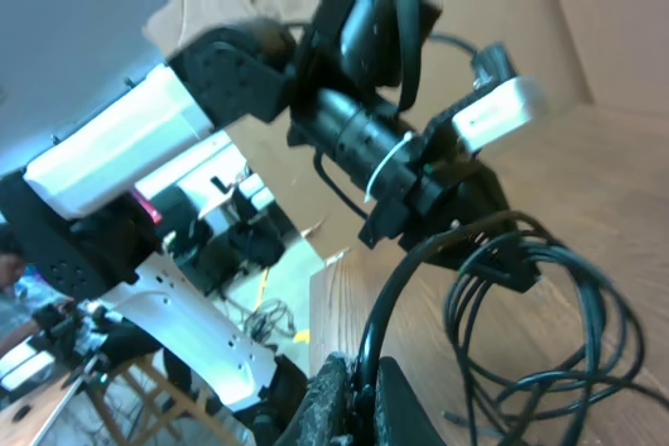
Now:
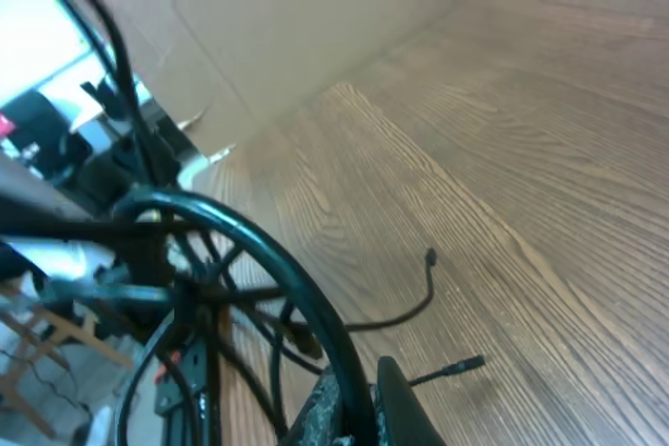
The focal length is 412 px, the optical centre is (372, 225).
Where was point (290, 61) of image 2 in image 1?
hidden
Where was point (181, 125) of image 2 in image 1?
[303, 232]
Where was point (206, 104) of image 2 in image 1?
[326, 213]
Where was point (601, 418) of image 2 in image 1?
out of view
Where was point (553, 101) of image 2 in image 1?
out of view
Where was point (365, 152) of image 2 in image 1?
hidden
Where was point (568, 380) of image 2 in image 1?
out of view
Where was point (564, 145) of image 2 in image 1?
out of view
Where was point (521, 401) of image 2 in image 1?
out of view
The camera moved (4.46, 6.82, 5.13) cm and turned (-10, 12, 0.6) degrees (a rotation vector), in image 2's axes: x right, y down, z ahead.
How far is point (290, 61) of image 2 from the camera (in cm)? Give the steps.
Same point in image 1: hidden, so can't triangulate
Estimated depth ≈ 93.0 cm
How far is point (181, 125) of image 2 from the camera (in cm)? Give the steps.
Same point in image 1: (303, 232)
Lens distortion: small
With the camera's turn undone = (303, 232) rotated by (10, -12, -0.6) degrees = (208, 159)
Disparity in y = 159 − 125 = 34 px
Pixels from centre = 159 − 225 = -66 px
Depth = (focal length × move down − pixels from centre × move ahead) / disparity = (412 × 6.82 − (-66) × 5.13) / 34 = (2809.84 − (-338.58)) / 34 = 3148.42 / 34 = 92.6 cm
